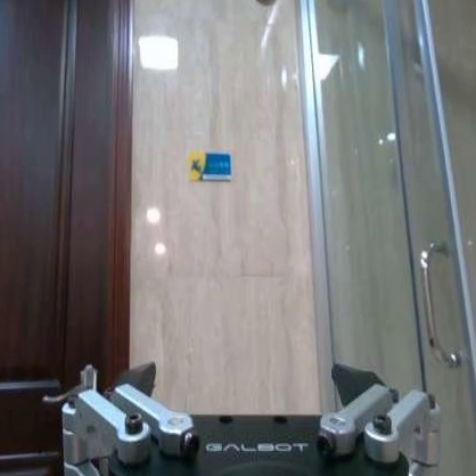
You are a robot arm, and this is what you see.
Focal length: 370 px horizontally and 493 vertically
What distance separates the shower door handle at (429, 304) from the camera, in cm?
61.7 centimeters
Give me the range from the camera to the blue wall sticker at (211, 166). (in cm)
104.9 centimeters
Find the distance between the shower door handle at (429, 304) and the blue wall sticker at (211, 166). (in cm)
62.5 centimeters
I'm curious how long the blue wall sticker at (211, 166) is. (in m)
0.115 meters
